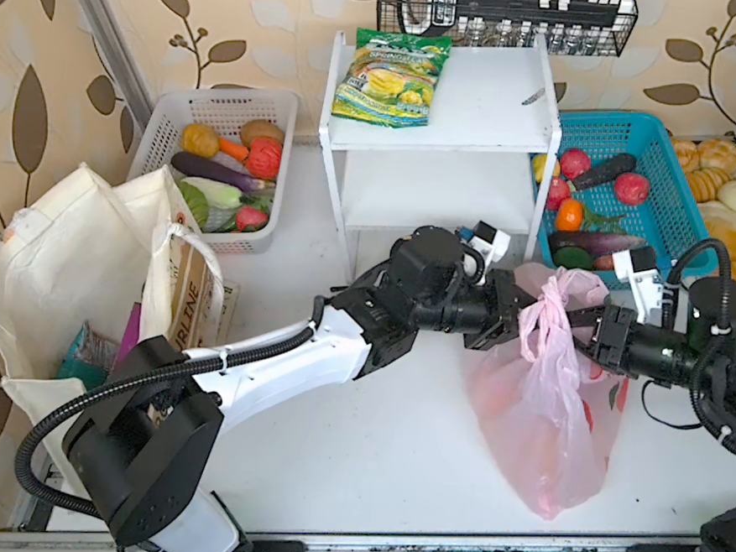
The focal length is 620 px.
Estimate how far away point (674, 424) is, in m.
0.646
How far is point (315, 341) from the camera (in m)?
0.559
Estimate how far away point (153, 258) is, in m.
0.744
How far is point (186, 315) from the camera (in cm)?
84.4
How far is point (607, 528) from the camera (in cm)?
79.1
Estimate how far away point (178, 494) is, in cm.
45.8
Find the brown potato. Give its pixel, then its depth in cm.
(206, 142), 114.0 cm
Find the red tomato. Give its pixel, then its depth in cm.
(263, 153), 109.3 cm
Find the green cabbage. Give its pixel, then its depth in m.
(200, 209), 1.037 m
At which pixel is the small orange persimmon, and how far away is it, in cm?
(570, 210), 104.3 cm
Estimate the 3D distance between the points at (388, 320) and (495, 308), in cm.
12.2
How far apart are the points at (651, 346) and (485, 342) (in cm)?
18.1
